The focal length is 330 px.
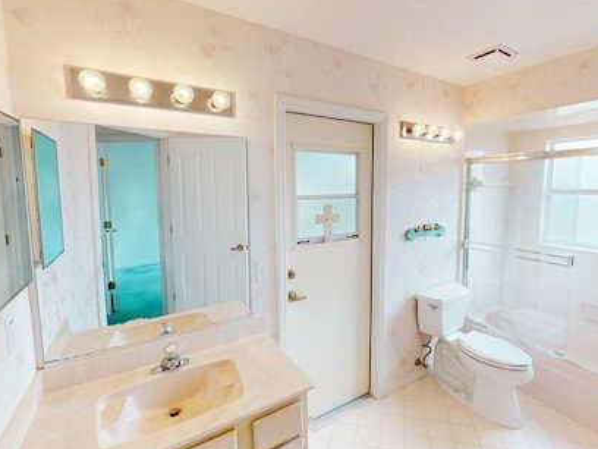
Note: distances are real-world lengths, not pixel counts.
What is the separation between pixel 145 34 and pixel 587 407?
3.15 m

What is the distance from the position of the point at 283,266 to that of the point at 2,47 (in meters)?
1.35

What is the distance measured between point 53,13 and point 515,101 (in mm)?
2474

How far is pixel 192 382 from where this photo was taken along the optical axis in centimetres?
146

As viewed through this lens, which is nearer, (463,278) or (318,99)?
(318,99)

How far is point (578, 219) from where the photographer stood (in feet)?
8.14

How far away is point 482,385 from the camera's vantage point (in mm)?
2108

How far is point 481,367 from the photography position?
2037 mm

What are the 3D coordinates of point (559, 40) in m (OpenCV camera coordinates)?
(1.41, -0.99, 1.61)

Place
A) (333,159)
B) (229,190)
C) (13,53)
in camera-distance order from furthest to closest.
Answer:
(333,159), (229,190), (13,53)

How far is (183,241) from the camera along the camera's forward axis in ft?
5.18

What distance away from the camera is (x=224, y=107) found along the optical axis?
60.2 inches

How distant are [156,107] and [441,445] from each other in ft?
7.64

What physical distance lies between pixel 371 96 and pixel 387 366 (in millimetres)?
1837

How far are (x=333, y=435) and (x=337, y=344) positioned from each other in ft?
1.70

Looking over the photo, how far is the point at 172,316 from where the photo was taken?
1567mm

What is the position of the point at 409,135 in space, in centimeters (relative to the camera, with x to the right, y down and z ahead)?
(76, -60, 216)

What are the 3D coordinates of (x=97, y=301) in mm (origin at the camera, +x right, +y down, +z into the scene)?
(-794, 306, 1450)

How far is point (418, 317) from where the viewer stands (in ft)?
7.94

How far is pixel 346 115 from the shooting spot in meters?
1.93

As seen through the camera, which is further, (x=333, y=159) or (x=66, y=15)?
(x=333, y=159)

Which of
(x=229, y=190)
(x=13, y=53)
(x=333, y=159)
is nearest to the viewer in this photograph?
(x=13, y=53)

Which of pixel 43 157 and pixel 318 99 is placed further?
pixel 318 99
